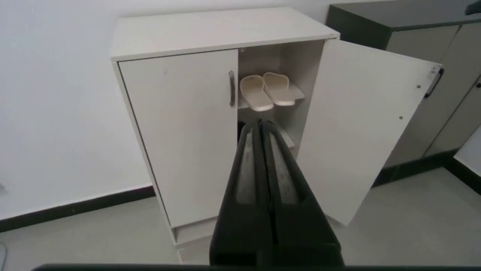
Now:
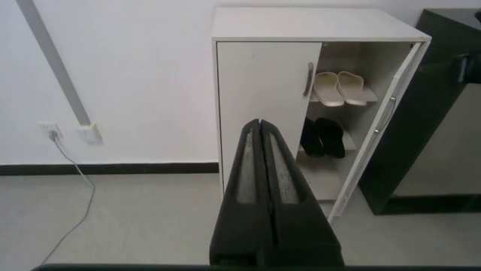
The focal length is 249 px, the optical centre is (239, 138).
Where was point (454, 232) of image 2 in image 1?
[389, 202]
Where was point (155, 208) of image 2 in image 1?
[92, 253]
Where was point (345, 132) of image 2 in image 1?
[281, 130]
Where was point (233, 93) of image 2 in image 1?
[151, 115]
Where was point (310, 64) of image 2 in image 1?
[231, 72]
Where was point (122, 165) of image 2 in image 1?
[42, 211]
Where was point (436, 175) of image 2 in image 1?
hidden
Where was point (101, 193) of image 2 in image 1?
[18, 252]
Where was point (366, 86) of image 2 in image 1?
[292, 84]
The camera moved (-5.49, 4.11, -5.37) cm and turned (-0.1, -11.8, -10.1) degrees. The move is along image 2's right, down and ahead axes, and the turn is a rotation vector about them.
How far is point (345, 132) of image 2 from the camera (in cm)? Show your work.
Match in image 1: (281, 130)
Lens distortion: small
Without the rotation = (281, 130) rotated by (0.1, 11.8, 10.1) degrees = (337, 142)
Shift in y = 142 - 132 = 10 px
Pixels from centre = 142 - 138 = 4 px
Depth = (focal length · move down - pixels from centre · move ahead) / shift = (249 · 4.11 - 4 · (-5.37)) / 10 = (1023.39 - (-21.48)) / 10 = 1044.87 / 10 = 104.5 cm
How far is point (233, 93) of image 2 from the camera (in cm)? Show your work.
Match in image 1: (151, 115)
Lens distortion: small
Without the rotation = (151, 115) rotated by (0.1, 11.8, 10.1) degrees = (210, 106)
Shift in x = 210 - 233 = -23 px
Pixels from centre = 210 - 239 = -29 px
Depth = (focal length · move right - pixels from centre · move ahead) / shift = (249 · (-5.49) - (-29) · (-5.37)) / (-23) = (-1367.01 - 155.73) / (-23) = -1522.74 / (-23) = 66.2 cm
